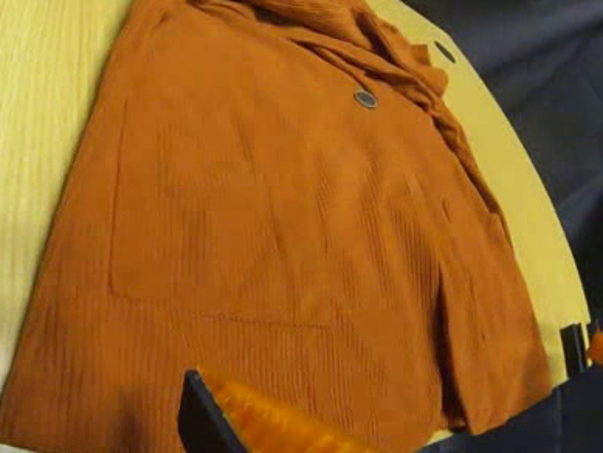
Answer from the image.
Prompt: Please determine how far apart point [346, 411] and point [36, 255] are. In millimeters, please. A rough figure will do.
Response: 177 mm

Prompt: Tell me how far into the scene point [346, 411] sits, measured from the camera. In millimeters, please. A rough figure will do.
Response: 244 mm

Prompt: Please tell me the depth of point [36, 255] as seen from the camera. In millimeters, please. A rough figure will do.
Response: 172 mm

